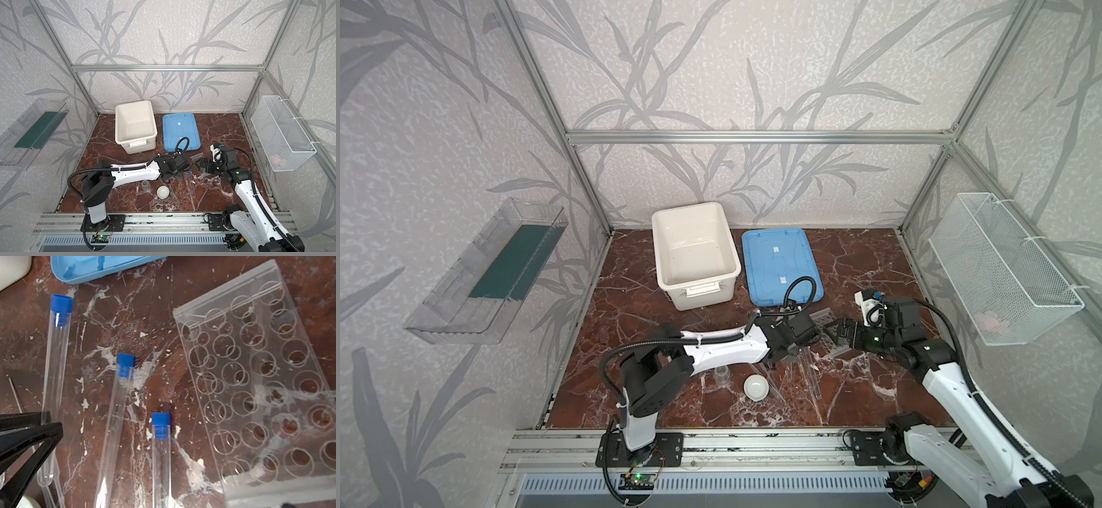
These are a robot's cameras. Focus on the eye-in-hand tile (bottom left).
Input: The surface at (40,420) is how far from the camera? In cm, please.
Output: 22.6 cm
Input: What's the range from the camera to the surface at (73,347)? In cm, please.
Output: 30.3 cm
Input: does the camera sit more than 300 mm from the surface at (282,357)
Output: no
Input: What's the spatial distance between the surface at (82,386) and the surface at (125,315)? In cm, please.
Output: 8.6 cm
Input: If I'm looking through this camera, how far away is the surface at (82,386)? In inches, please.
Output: 11.5 in
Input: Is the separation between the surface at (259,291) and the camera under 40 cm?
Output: yes
